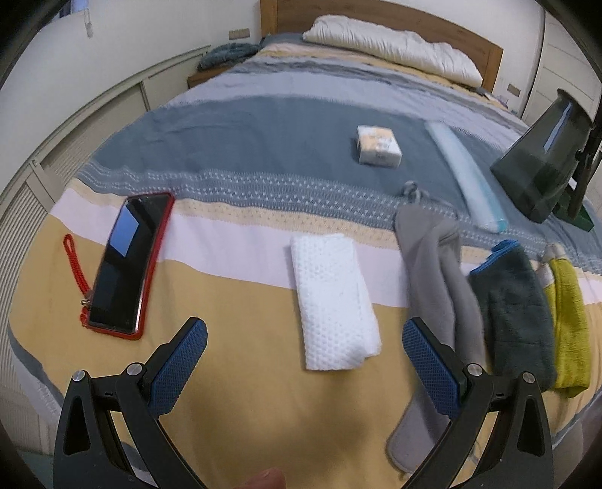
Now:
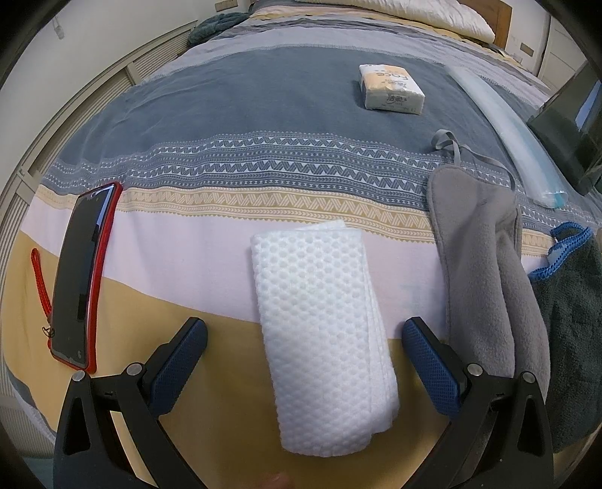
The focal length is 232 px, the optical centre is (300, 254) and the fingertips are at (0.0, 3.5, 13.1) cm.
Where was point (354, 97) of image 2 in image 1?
[351, 152]
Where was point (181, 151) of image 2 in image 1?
[229, 178]
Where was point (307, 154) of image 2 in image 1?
[321, 194]
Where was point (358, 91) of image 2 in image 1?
[355, 148]
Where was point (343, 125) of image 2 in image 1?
[343, 174]
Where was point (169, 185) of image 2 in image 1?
[223, 202]
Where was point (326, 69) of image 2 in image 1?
[331, 124]
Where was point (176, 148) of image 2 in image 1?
[224, 176]
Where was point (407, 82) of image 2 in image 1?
[390, 144]
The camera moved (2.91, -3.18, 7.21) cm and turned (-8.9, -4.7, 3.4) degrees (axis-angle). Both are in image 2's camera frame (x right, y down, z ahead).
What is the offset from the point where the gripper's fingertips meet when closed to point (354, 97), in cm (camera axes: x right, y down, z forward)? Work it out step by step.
Same point in image 1: (351, 152)
Lens distortion: too large to triangulate
Depth by eye ≈ 17.0 cm
Right of the camera ≈ 4.8 cm
Down from the camera ≈ -14.1 cm
From the fingertips = (right, down, depth) - fingertips = (4.8, -14.1, 17.0) - (0.0, 3.5, 13.1) = (4.8, -17.6, 3.9) cm
Would the fingertips close on that exact spot? no
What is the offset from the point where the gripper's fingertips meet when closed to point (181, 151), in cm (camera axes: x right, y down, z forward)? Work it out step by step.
Same point in image 1: (229, 178)
Lens distortion: too large to triangulate
Depth by eye ≈ 15.4 cm
Right of the camera ≈ -9.5 cm
Down from the camera ≈ -8.3 cm
From the fingertips = (right, down, depth) - fingertips = (-9.5, -8.3, 15.4) - (0.0, 3.5, 13.1) = (-9.5, -11.8, 2.3) cm
Would the fingertips close on that exact spot? no
